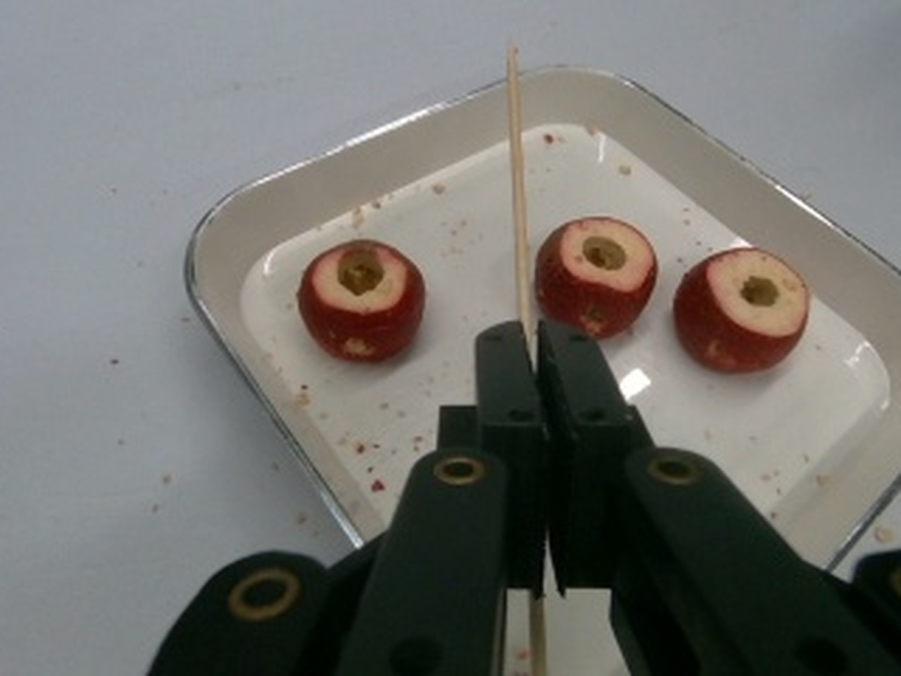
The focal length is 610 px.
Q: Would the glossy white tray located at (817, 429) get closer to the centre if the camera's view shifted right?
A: yes
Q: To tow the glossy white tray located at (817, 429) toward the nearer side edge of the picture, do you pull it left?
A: no
